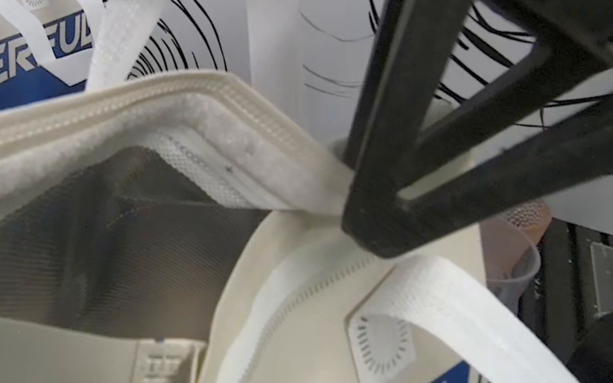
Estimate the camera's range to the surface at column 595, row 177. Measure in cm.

11.9 cm.

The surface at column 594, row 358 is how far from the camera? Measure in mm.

325 mm.

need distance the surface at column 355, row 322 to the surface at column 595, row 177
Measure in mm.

68 mm.

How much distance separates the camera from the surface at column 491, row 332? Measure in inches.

6.9 in.

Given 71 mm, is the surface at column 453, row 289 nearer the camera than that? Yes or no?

No.

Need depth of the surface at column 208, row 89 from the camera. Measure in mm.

119 mm.

